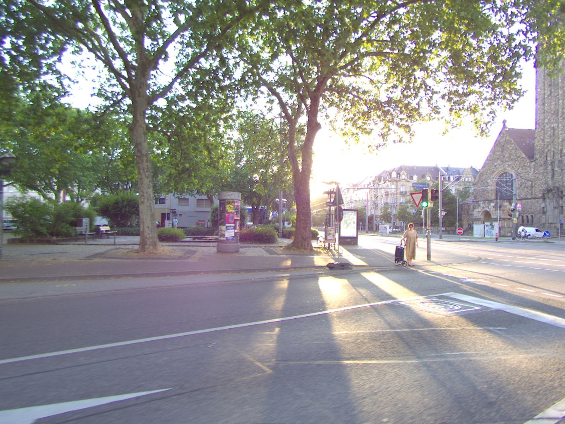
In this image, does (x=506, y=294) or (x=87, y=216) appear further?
(x=87, y=216)

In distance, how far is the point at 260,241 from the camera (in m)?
21.8

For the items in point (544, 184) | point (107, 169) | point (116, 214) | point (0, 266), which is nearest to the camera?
point (0, 266)

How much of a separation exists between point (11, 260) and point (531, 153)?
7565 centimetres

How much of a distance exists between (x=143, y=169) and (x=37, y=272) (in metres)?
6.18

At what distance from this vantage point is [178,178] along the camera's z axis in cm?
2290

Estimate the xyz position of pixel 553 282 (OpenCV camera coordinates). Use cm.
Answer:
(675, 170, 896)

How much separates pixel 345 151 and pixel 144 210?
17.0 m

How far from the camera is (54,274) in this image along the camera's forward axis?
9544 mm

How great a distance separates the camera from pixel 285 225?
3445 centimetres

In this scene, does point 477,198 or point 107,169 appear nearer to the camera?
point 107,169

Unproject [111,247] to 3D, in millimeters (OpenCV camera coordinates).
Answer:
(-7896, 1573, 15667)

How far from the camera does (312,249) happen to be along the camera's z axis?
58.3ft

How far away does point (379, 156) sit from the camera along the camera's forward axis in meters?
26.3

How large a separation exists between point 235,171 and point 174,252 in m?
39.9

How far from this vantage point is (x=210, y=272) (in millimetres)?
10597

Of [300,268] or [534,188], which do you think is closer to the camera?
[300,268]

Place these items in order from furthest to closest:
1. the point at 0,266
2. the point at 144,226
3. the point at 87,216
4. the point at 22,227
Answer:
the point at 87,216 > the point at 22,227 > the point at 144,226 > the point at 0,266

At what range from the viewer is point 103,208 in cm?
3024

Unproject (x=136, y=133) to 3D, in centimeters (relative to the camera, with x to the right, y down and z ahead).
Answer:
(-619, -320, 1452)

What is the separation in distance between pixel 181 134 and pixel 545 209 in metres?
64.5

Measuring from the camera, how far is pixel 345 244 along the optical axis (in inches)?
854

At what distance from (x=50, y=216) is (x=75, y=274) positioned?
46.3ft
